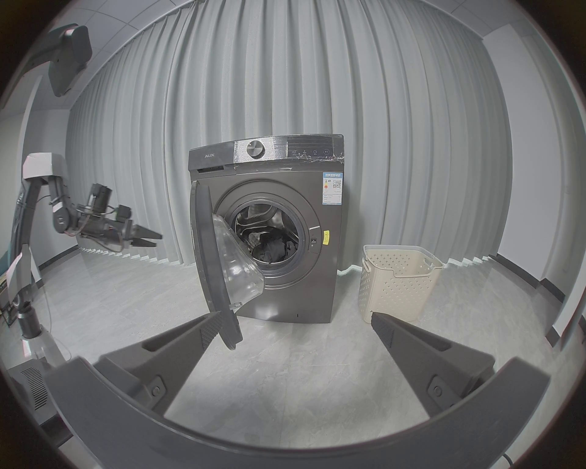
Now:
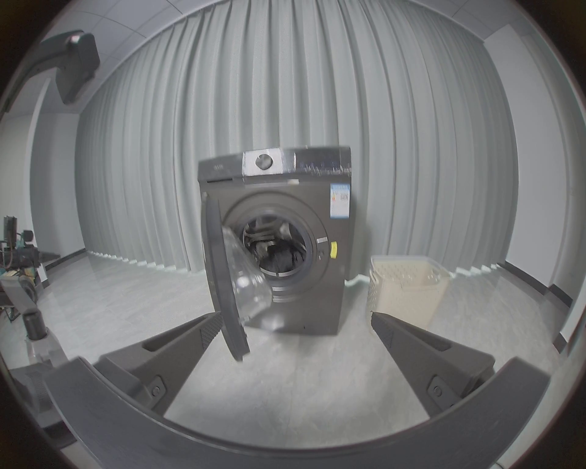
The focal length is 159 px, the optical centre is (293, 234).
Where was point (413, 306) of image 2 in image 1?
[405, 294]
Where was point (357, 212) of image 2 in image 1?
[350, 202]
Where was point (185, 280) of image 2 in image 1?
[178, 272]
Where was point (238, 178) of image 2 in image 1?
[229, 166]
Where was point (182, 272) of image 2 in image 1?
[175, 264]
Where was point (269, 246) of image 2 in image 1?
[261, 235]
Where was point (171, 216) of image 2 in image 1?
[163, 208]
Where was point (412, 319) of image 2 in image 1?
[404, 307]
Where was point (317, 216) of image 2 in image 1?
[309, 203]
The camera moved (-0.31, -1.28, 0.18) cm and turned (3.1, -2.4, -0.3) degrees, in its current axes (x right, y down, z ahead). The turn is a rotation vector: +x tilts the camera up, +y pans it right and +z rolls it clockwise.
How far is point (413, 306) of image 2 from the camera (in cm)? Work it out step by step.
Match in image 1: (405, 294)
Lens distortion: too large to triangulate
Depth ≈ 57.1 cm
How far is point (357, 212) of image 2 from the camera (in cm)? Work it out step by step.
Match in image 1: (350, 202)
Lens distortion: small
Without the rotation = (350, 202) rotated by (-3.1, 2.4, 0.3) degrees = (357, 211)
Parallax in y = 211 - 212 = -1 px, too small to triangulate
Depth ≈ 102.2 cm
